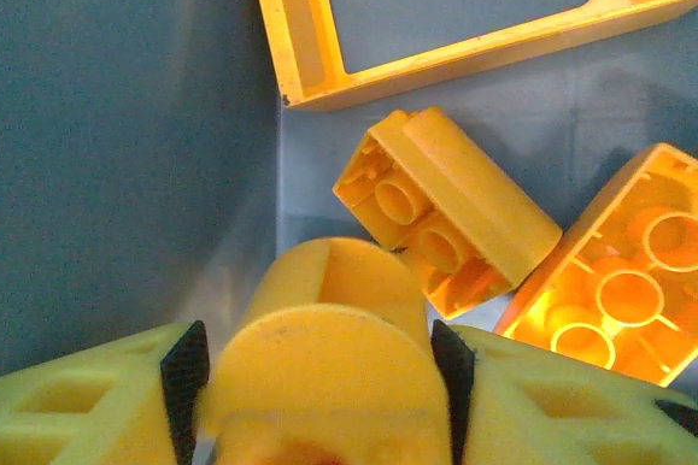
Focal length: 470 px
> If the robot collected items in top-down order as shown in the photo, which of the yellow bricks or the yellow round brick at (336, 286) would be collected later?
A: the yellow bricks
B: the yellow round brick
B: the yellow round brick
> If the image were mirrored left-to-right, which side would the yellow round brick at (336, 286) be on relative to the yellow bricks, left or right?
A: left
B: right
B: right
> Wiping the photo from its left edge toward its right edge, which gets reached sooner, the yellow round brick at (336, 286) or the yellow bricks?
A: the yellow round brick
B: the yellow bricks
A: the yellow round brick
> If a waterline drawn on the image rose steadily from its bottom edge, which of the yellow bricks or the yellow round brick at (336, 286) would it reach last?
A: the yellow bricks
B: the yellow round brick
A: the yellow bricks
